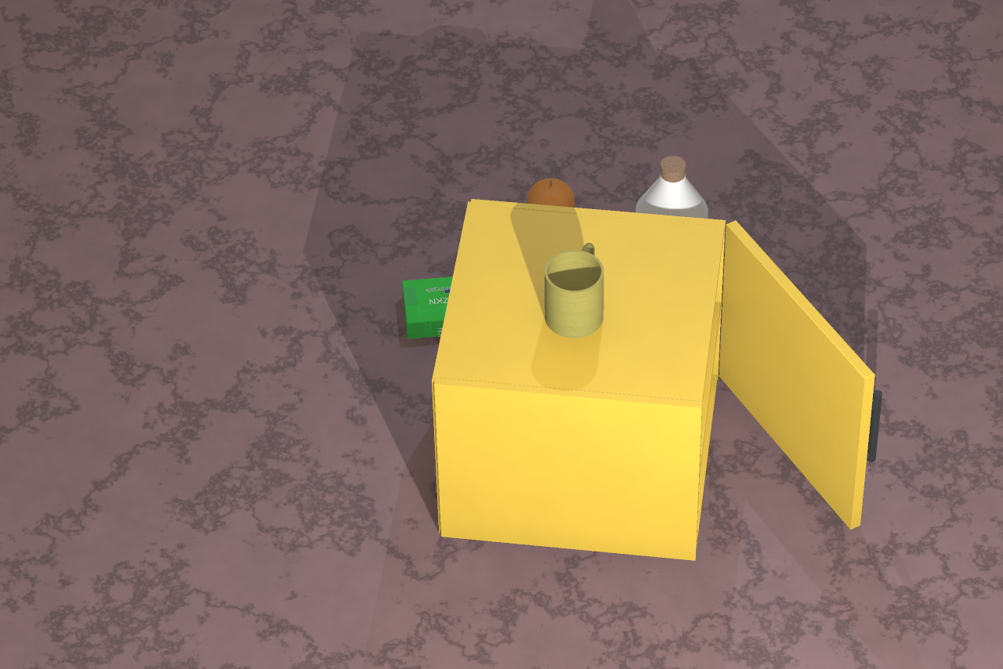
What's the z-distance of the spot at pixel (478, 512) from the camera (feet)? A rough figure will do.

13 feet

From where this photo was taken, how far away is the mug at pixel (574, 292) (feet)? A rough figure will do.

12 feet

i need the depth for the spot at pixel (222, 280)
Report lengths in feet. A rough figure will do.

14 feet

What's the range from the camera to the spot at pixel (551, 419) (feet)? A rough figure will do.

13 feet

Distance of the spot at pixel (761, 348) relative to the spot at pixel (662, 541) (feet)? A rough figure will do.

1 foot

Measure how far the spot at pixel (478, 512) and the mug at pixel (574, 292) are from each other. Report lengths in feet. A rough figure will do.

1 foot

Find the depth of the spot at pixel (549, 479). Report lengths in feet. A rough figure will do.

13 feet

If you measured straight from the spot at pixel (222, 280) to the spot at pixel (549, 479) with a ruler, what would you get (feet)? A rough figure will do.

2 feet

